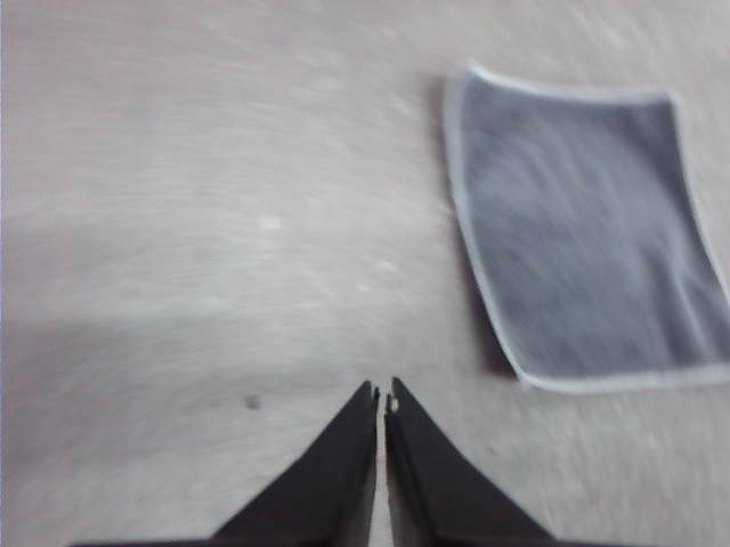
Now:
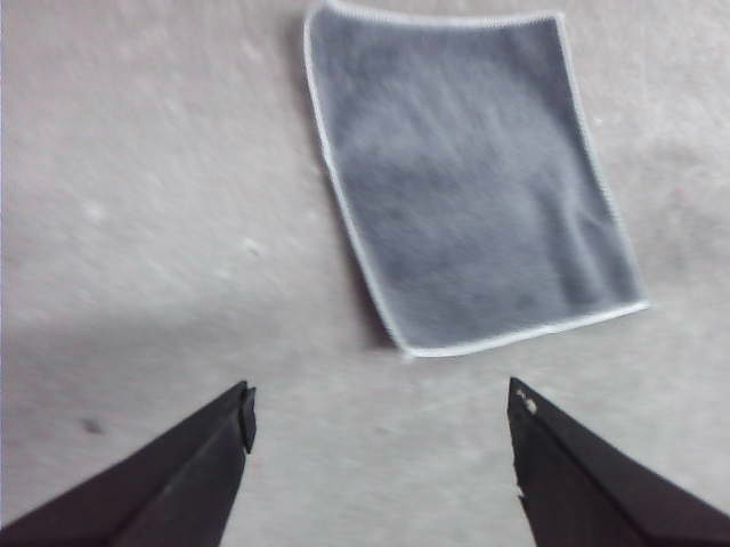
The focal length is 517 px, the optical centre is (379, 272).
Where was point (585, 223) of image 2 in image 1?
[692, 287]
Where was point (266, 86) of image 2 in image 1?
[409, 134]
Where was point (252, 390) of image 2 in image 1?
[383, 394]
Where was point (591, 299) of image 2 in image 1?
[694, 358]
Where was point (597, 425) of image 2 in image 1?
[696, 484]
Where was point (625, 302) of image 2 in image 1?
[726, 364]
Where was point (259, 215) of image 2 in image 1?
[396, 243]
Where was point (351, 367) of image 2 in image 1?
[467, 388]
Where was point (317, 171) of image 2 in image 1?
[447, 210]
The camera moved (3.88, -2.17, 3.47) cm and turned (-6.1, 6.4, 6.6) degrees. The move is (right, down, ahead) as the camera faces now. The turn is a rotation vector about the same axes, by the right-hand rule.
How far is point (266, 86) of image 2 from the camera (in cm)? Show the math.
In image 1: (409, 134)
Lens distortion: small
Without the rotation = (409, 134) rotated by (6.1, -6.4, -6.6) degrees = (331, 74)
Shift in x = 331 - 266 = 65 px
Pixels from centre = 331 - 379 = -48 px
Depth = (focal length × move right - pixels from centre × move ahead) / shift = (517 × 3.88 - (-48) × 3.47) / 65 = (2005.96 - (-166.56)) / 65 = 2172.52 / 65 = 33.4 cm
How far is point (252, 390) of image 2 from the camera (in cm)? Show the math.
In image 1: (383, 394)
Lens distortion: small
Without the rotation = (383, 394) rotated by (6.1, -6.4, -6.6) degrees = (336, 340)
Shift in x = 336 - 252 = 84 px
Pixels from centre = 336 - 379 = -43 px
Depth = (focal length × move right - pixels from centre × move ahead) / shift = (517 × 3.88 - (-43) × 3.47) / 84 = (2005.96 - (-149.21)) / 84 = 2155.17 / 84 = 25.7 cm
